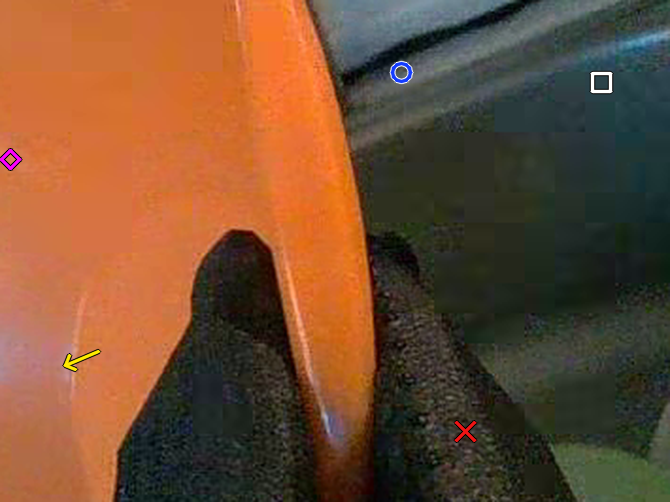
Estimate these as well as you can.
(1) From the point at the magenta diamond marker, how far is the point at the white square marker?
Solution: approx. 0.325 m
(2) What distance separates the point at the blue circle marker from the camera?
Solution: approx. 0.469 m
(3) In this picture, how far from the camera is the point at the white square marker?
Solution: approx. 0.414 m
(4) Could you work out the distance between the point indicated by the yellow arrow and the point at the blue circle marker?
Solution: approx. 0.330 m
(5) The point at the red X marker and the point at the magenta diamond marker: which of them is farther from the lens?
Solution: the point at the magenta diamond marker
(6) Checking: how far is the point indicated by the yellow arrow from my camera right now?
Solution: approx. 0.193 m
